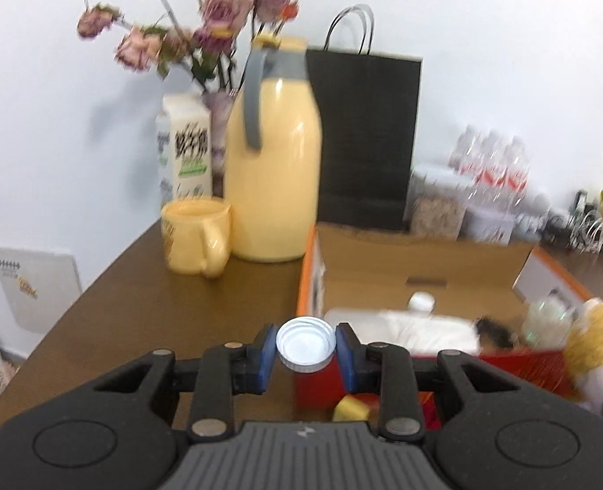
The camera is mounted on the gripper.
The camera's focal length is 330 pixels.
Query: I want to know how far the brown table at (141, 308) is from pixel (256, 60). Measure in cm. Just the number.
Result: 31.3
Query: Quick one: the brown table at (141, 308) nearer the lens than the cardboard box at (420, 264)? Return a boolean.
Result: true
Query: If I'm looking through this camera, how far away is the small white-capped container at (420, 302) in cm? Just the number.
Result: 37.1
